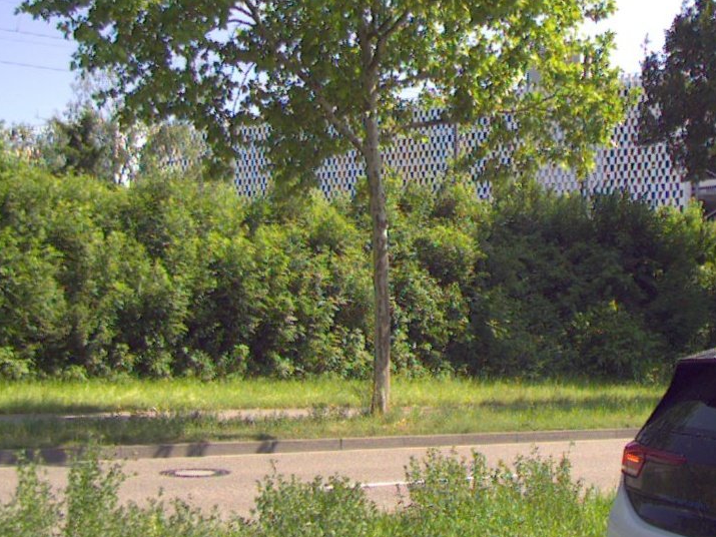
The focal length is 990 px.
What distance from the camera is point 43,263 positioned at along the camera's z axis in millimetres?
24266

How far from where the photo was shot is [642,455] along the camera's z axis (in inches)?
145

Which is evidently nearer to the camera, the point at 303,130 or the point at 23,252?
the point at 303,130

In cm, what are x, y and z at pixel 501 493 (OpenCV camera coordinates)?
(95, 144, 647)

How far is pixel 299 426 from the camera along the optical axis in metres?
13.4

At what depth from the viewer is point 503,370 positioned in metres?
29.6

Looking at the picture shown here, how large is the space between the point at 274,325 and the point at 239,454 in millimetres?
14369

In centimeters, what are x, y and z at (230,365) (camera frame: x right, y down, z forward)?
(-327, 240, 2532)

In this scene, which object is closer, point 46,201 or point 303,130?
point 303,130

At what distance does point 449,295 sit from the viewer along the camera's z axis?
3115cm

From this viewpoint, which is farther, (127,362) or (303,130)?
(127,362)

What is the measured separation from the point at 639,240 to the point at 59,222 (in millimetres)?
22517

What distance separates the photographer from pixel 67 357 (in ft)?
77.2

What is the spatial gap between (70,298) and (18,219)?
291cm

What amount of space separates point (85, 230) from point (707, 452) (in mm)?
25634

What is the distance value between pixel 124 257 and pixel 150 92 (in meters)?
10.7

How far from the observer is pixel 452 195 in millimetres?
38098

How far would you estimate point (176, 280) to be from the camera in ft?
83.5

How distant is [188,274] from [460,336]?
8.31 metres

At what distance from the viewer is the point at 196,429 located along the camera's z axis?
42.0ft

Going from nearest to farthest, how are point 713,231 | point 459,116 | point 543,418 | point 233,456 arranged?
point 233,456
point 543,418
point 459,116
point 713,231

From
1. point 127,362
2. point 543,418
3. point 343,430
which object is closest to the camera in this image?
point 343,430

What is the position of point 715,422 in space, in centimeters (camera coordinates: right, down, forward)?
(122, 50, 330)
